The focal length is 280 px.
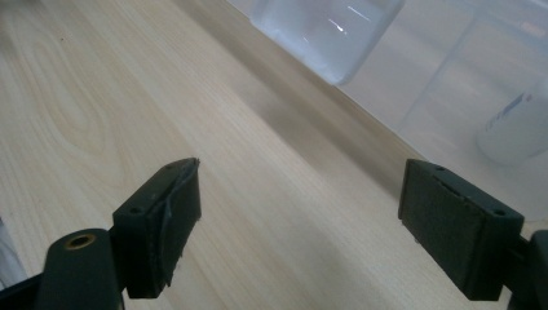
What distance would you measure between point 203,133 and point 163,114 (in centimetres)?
3.3

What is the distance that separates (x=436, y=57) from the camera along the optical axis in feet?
0.69

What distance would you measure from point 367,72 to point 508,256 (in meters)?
0.16

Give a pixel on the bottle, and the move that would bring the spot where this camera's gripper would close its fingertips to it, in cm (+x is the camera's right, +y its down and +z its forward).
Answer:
[517,125], offset (15.1, -2.5, 7.0)

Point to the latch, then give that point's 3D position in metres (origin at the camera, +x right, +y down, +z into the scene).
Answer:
(326, 31), at (0.026, -0.060, 0.137)

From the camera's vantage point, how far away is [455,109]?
0.619ft

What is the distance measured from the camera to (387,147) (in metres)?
0.18

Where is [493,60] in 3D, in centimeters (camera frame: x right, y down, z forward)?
(16.3, -7.0, 20.7)

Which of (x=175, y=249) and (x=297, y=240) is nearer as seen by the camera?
(x=175, y=249)

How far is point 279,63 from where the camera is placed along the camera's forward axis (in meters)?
0.21

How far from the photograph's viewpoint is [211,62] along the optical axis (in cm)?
21.1

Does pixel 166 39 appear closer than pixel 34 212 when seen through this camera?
No

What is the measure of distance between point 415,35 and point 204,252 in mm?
220

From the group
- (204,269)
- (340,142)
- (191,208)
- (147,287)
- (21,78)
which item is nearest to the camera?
(147,287)

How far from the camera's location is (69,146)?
0.18 m

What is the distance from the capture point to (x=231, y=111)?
191 millimetres

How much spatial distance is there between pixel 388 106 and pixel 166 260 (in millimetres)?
170

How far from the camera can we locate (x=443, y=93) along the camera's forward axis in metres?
0.19

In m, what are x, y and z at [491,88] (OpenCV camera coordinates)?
(0.153, -0.047, 0.196)
